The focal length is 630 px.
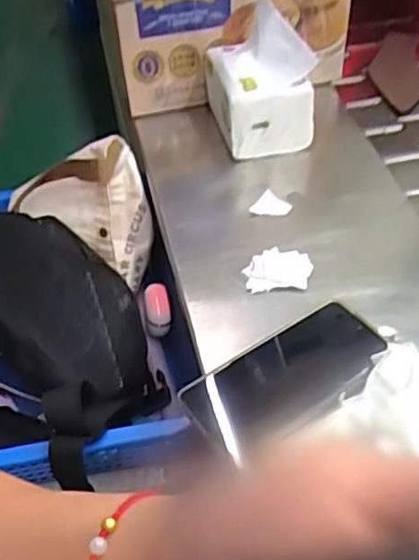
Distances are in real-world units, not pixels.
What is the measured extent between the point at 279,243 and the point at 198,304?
3.98 inches

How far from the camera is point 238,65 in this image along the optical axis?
2.418ft

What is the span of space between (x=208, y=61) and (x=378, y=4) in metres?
0.415

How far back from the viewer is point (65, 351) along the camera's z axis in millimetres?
612

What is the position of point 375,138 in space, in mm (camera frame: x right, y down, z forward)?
(204, -167, 825)

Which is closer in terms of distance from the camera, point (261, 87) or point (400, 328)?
point (400, 328)

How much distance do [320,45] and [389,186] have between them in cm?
21.5

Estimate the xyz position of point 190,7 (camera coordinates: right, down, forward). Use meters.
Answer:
(-0.021, -0.286, 0.756)

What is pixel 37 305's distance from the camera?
24.42 inches

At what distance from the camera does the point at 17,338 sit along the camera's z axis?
1.973 ft

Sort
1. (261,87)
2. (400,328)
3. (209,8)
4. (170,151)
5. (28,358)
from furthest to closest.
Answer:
(170,151) → (209,8) → (261,87) → (28,358) → (400,328)

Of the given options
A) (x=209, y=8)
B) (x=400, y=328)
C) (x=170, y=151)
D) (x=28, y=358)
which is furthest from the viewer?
(x=170, y=151)

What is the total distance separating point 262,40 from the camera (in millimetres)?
723

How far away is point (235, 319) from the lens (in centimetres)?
56.2

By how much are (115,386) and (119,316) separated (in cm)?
7.9

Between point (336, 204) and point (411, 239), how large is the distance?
0.084 meters

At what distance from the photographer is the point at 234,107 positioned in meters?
0.690

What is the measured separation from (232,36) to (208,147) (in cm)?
12.7

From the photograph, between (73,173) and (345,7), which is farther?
(345,7)

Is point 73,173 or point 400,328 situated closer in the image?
point 400,328

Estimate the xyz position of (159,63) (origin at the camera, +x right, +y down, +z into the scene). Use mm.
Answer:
(-58, -239, 783)

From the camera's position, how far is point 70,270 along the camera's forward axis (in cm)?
62.6

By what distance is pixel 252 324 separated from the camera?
21.89 inches
